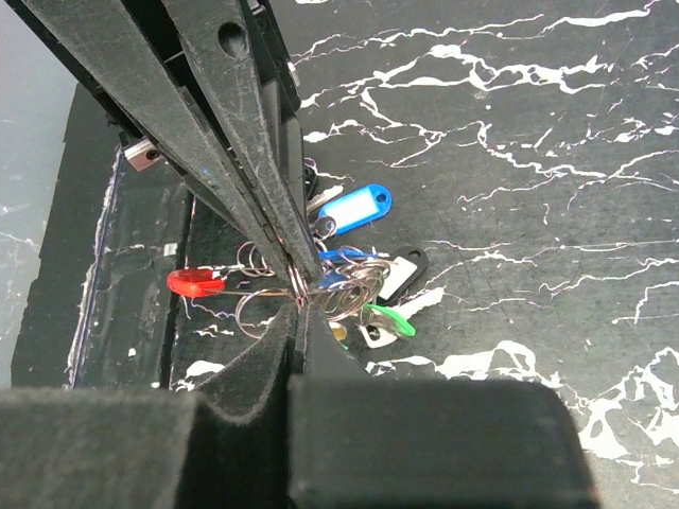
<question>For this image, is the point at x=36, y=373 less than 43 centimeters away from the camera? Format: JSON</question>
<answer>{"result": true}</answer>
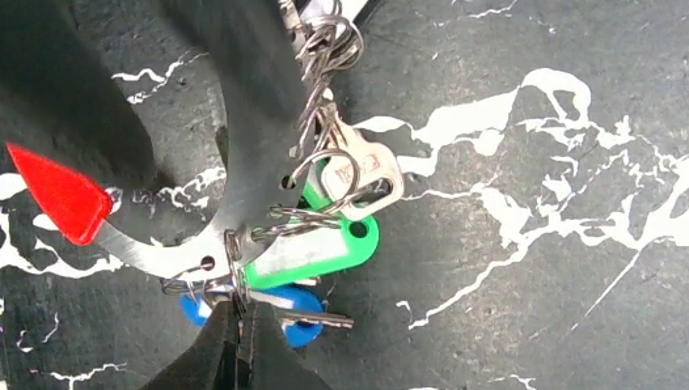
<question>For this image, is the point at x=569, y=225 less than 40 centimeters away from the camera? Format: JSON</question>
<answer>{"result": true}</answer>
